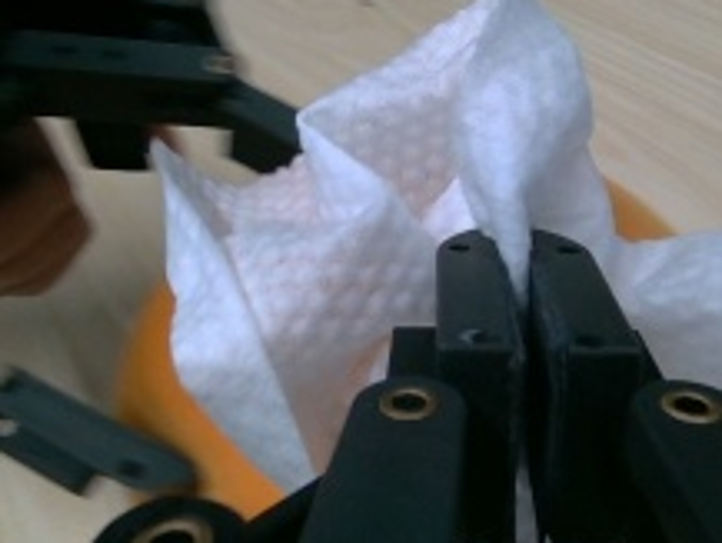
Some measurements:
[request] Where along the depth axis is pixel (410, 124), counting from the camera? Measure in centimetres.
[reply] about 13.3 centimetres
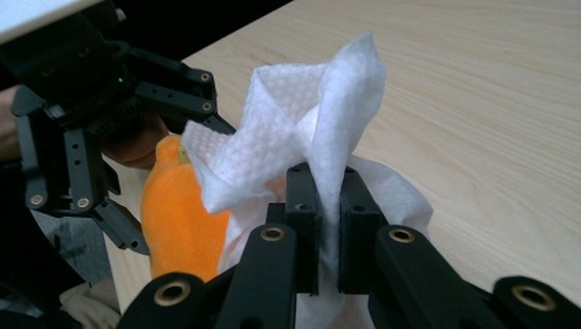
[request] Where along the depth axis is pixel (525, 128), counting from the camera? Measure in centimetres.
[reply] about 23.4 centimetres
